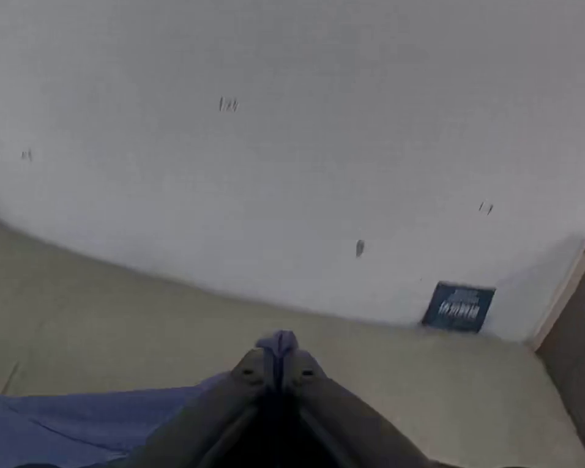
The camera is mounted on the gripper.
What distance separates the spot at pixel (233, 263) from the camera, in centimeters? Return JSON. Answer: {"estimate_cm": 87.0}
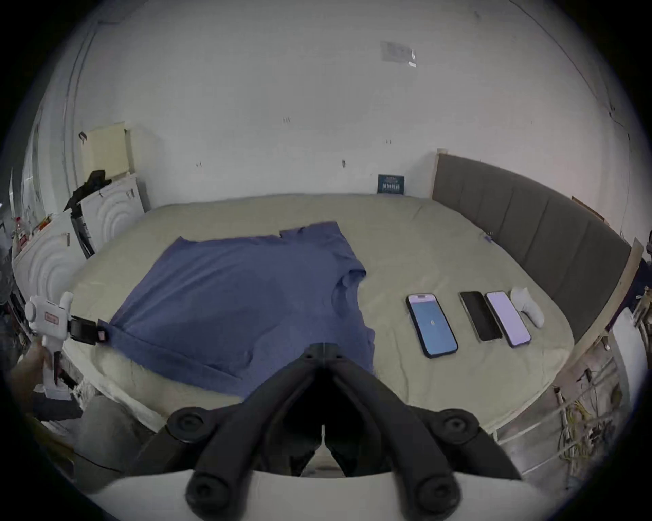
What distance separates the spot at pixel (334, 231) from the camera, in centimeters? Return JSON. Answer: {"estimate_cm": 59.7}
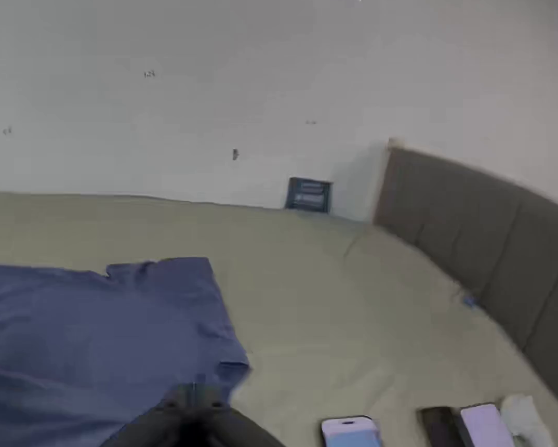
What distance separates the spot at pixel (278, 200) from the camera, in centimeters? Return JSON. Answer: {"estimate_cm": 117.6}
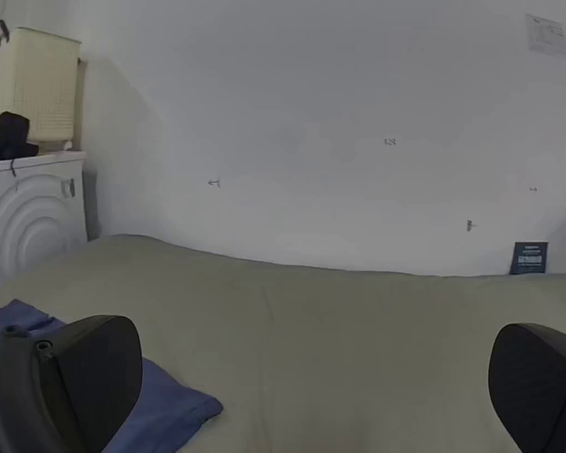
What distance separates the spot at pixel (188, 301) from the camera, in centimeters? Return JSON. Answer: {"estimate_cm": 80.7}
